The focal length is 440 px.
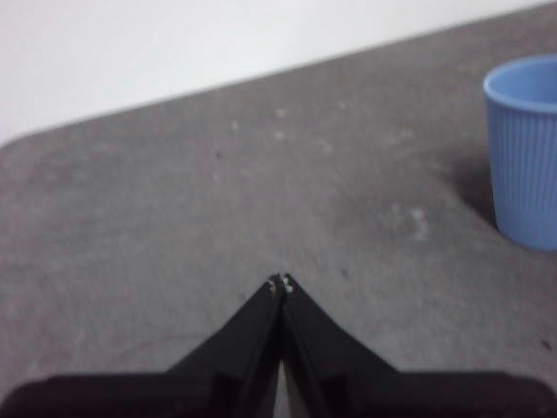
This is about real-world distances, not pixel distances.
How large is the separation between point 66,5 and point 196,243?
48.9 cm

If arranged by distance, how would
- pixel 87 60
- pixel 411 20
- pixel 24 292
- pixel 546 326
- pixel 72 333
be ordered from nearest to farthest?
1. pixel 546 326
2. pixel 72 333
3. pixel 24 292
4. pixel 87 60
5. pixel 411 20

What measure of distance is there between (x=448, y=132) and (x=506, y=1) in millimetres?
509

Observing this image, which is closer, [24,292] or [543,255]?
[543,255]

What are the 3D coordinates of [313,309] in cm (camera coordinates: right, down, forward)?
(0.8, 2.4, 10.6)

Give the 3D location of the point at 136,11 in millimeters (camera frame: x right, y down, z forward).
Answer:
(-216, -301, 665)

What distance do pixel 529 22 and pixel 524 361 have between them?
0.664 meters

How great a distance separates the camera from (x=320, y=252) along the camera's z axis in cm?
33.0

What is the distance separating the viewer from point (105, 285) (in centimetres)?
34.7

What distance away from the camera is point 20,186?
541mm

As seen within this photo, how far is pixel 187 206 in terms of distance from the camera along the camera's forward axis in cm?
42.3

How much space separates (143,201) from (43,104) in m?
0.382

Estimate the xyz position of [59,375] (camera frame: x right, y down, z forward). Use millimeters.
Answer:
(-139, 105, 282)

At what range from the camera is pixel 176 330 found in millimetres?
293

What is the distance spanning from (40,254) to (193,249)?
0.499 ft

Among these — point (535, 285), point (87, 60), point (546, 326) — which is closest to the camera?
point (546, 326)

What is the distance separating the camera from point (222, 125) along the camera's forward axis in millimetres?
581

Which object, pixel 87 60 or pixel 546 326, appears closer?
pixel 546 326

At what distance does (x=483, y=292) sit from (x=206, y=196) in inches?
10.37

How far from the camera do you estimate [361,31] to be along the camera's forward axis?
2.492ft

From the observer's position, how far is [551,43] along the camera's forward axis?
60.3cm

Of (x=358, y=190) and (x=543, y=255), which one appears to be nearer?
(x=543, y=255)

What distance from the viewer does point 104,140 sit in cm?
62.0
